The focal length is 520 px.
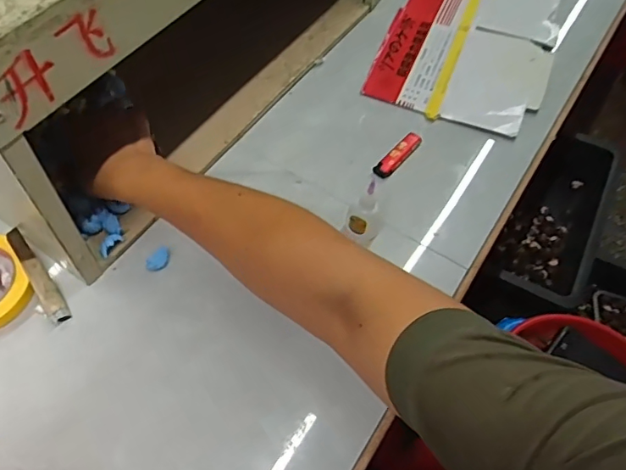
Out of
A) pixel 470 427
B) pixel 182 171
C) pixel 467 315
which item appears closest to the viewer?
pixel 470 427

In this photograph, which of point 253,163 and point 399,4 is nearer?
point 253,163

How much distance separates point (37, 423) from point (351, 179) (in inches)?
16.29

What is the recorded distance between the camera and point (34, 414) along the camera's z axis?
1.507ft

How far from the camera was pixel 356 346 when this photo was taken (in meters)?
0.382

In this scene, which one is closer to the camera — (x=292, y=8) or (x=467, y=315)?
(x=467, y=315)

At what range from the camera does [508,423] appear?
28.9 centimetres

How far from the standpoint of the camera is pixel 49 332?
0.496m

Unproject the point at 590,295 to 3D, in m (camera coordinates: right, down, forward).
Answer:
(0.663, 0.145, 1.284)

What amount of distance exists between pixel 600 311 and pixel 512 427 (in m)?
1.130

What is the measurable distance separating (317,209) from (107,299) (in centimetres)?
25.4

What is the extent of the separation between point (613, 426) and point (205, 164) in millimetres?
480

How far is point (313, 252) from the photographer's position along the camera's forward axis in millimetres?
386

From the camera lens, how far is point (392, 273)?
0.385 metres

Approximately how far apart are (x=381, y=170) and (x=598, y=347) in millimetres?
454

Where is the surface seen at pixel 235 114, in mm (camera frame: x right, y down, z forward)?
(-97, -151, 640)

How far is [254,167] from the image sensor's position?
2.036ft

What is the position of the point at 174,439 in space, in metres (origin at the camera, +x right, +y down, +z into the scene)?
(-0.123, 0.182, 0.454)

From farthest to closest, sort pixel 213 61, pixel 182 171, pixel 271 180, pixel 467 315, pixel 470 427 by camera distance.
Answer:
pixel 213 61, pixel 271 180, pixel 182 171, pixel 467 315, pixel 470 427

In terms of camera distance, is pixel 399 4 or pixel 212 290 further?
pixel 399 4

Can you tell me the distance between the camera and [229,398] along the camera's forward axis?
1.578 feet

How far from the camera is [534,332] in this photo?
812 millimetres

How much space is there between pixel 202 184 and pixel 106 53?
128 mm
